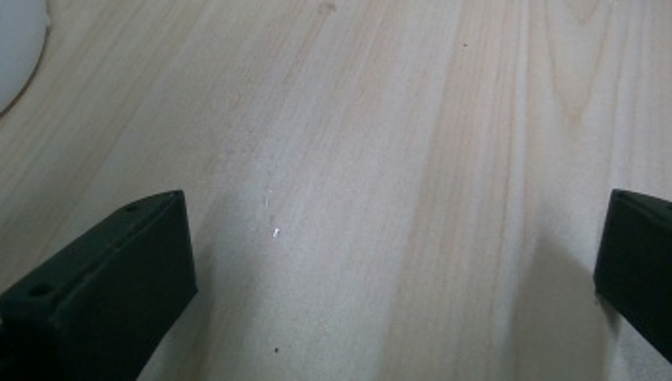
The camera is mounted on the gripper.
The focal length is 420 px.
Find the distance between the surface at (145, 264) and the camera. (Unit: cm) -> 7.2
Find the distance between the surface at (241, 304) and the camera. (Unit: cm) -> 9.6
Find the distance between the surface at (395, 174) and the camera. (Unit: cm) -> 10.9
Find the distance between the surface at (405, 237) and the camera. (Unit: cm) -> 10.2
